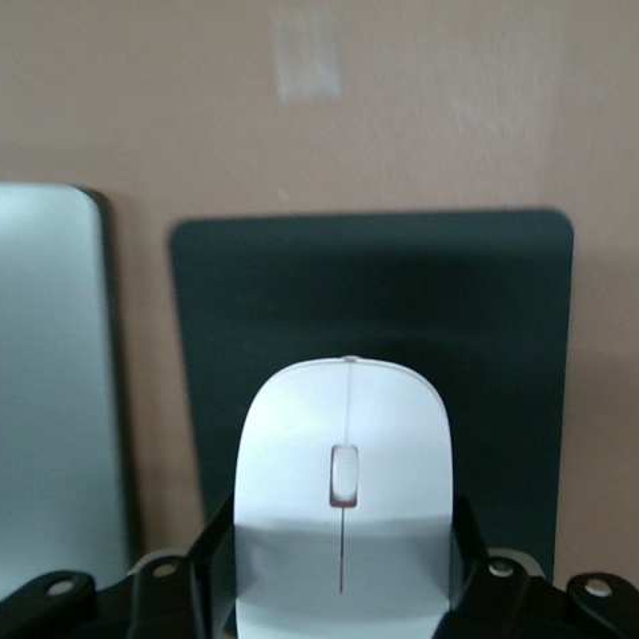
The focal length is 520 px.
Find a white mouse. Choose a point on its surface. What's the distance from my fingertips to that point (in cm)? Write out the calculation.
Where the fingertips would meet: pixel (345, 520), depth ≈ 16.4 cm
White mouse: pixel (345, 486), depth ≈ 13.5 cm
Ahead = object depth - fingertip depth = 13.5 - 16.4 = -2.9 cm
Right of the fingertips ≈ 0.2 cm
Down from the fingertips ≈ -2.0 cm
Straight-line distance = √(ahead² + right² + down²) = √((-2.9)² + 0.2² + (-2.0)²) = 3.5 cm
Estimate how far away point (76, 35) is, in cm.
19.6
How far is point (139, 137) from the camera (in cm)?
20.3
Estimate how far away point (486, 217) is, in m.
0.20
